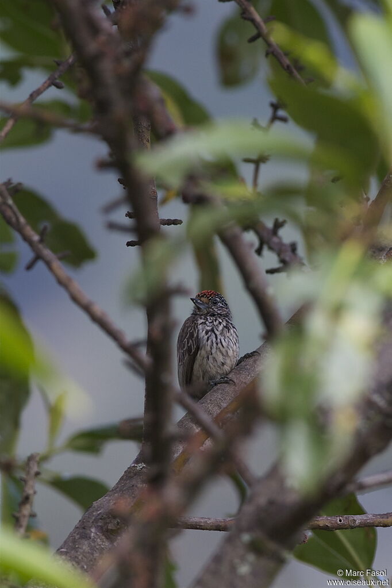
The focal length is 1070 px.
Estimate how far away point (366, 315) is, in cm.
20.0
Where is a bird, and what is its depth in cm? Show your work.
Pixel: (206, 345)
Edge pixels: (198, 398), (215, 292)
Size in the image = √((215 − 198)² + (398 − 292)²) = 107 px
Real size ≈ 7.5 cm
Distance from the camera = focal length × real size ÷ size in the image = 1070 × 7.5 ÷ 107 = 75.0 cm
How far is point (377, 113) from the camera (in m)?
0.212
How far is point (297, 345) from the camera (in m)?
0.200
